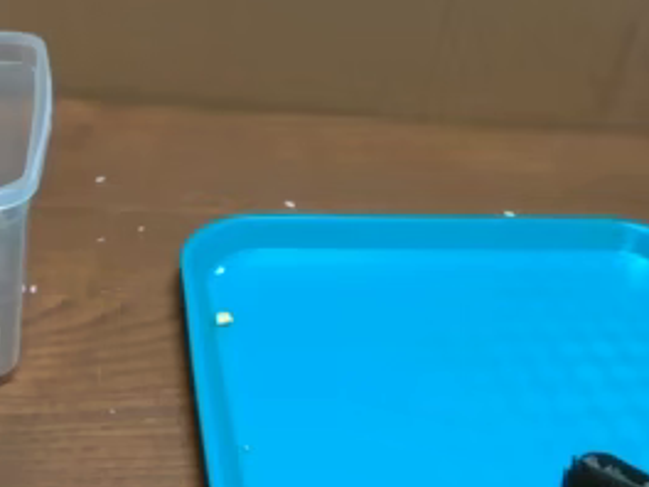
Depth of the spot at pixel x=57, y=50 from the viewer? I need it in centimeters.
55.7 cm

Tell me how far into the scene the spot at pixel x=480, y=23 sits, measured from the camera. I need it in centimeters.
60.4 cm

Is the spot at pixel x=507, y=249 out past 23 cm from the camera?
yep

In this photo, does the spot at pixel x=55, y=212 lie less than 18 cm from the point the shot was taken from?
nope

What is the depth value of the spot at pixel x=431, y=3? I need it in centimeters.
58.9 cm

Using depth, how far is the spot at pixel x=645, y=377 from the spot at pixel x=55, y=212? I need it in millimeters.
316 mm

